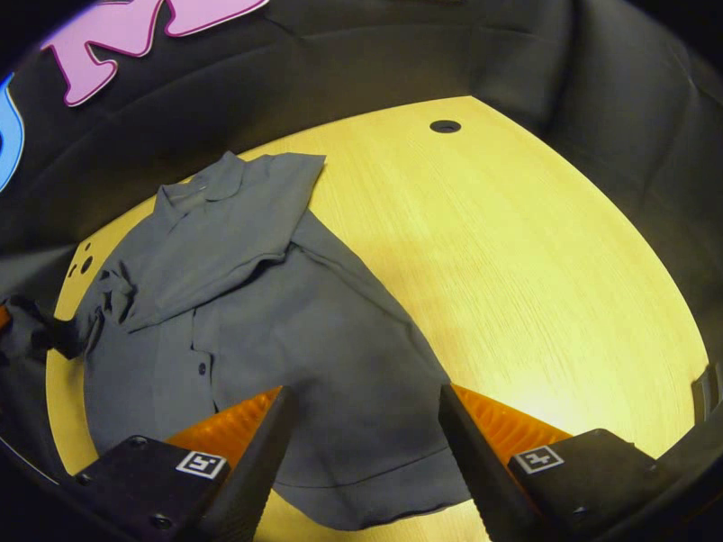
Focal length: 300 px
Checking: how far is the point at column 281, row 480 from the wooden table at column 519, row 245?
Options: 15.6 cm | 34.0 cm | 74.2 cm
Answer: 34.0 cm
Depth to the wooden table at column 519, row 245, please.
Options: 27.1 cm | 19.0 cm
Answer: 27.1 cm
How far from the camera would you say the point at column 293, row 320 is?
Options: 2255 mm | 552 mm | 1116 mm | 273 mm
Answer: 273 mm
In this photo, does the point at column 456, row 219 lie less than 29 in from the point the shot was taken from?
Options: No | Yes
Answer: Yes
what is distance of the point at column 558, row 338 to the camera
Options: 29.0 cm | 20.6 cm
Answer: 20.6 cm
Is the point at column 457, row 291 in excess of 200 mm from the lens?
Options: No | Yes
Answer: Yes
